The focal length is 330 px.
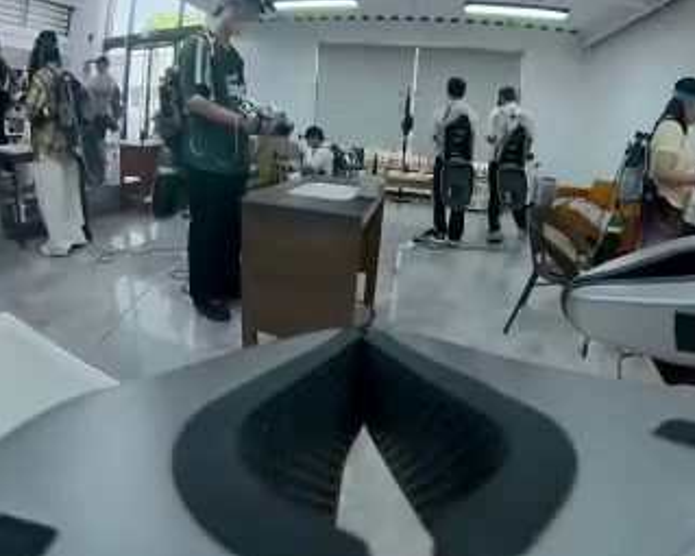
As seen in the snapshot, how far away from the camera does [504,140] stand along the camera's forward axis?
289.6 cm

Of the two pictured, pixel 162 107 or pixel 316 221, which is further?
pixel 162 107

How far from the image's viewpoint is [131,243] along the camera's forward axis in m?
2.572

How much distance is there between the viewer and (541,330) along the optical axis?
1.858 meters

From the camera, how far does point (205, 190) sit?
1504mm

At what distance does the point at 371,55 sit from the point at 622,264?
5111mm

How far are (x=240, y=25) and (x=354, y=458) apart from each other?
195.7 cm

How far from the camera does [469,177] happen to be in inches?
111.45

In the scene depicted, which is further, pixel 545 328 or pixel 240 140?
pixel 545 328

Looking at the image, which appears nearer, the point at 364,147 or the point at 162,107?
the point at 162,107

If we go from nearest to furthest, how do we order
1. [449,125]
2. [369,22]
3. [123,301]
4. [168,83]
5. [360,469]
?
[360,469] < [168,83] < [123,301] < [449,125] < [369,22]

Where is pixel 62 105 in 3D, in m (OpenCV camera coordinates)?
(-1.962, -0.985, 1.622)

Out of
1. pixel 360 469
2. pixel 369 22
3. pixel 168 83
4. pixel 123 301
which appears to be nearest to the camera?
pixel 360 469

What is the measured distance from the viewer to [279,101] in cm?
468.4

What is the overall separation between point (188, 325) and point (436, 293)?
1549 millimetres

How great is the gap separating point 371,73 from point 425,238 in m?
2.828

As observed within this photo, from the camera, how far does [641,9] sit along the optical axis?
6.733 feet

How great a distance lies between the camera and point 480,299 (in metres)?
2.212

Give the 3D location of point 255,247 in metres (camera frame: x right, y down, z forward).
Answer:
(-0.350, -0.107, 1.258)

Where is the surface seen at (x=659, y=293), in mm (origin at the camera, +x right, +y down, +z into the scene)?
(136, 17, 117)

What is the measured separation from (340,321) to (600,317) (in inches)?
46.65

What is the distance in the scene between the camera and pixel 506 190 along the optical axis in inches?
120.63

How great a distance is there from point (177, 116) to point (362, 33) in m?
4.016
